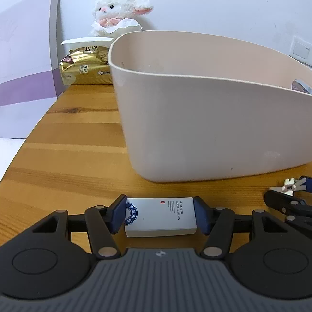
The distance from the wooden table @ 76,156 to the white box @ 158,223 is 5.4 in.
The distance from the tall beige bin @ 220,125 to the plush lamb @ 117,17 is 16.2 in.
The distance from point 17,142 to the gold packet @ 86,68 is 20.8 in.
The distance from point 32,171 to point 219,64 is 13.0 in.
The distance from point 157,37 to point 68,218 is 10.2 in.
